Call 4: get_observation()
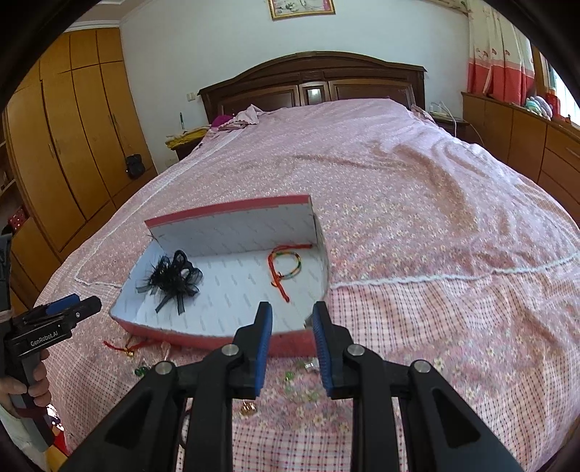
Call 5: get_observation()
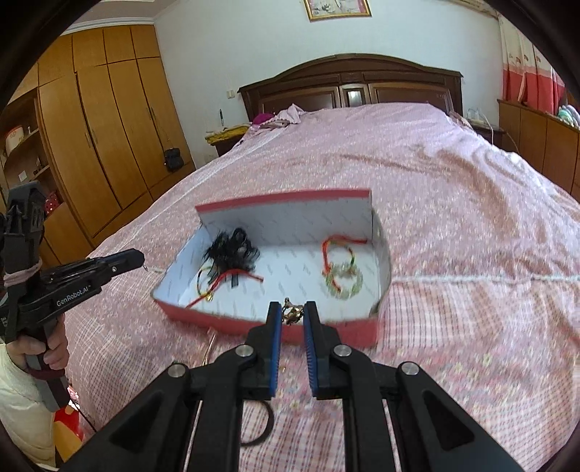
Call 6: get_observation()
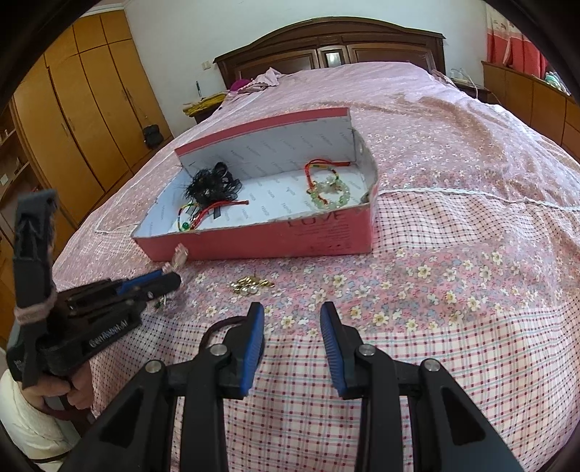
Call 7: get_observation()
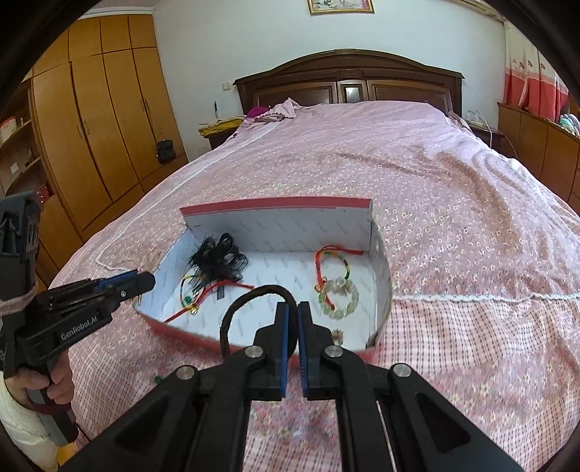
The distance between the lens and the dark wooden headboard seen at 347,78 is 139.6 centimetres.
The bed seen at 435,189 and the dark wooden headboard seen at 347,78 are 167.6 centimetres apart.
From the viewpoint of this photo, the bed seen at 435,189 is 37.6 centimetres away.
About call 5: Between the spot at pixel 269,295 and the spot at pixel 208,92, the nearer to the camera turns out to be the spot at pixel 269,295.
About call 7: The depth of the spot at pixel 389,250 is 28.1 centimetres.
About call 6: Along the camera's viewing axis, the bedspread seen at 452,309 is 11.6 centimetres out.
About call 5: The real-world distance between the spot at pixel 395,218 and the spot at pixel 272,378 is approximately 33.9 centimetres.
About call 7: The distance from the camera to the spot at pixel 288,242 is 30.6 centimetres.
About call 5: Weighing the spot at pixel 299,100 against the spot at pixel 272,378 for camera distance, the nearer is the spot at pixel 272,378.
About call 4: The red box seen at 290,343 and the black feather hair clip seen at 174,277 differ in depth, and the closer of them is the red box.
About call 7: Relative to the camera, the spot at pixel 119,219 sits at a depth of 59.6 centimetres.
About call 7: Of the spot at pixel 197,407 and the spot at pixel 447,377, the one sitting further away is the spot at pixel 447,377.
